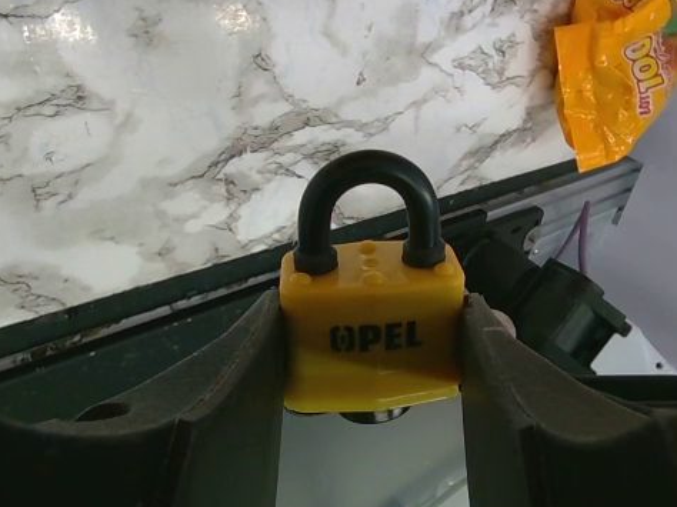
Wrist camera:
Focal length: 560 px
Prompt: If your gaze crosses the photo side to side and lands on the orange snack packet at x=634, y=42 earlier than the marble, which edge is it heading toward, left or right?
Response: left

Prompt: Scanning the image right to left, which of the marble or the orange snack packet at x=634, y=42 would the arm reach last?
Response: the marble

Prompt: If this scene were split into depth-ordered layers for compositing, would the layer for the orange snack packet at x=634, y=42 sit above the layer for the marble?
Response: no

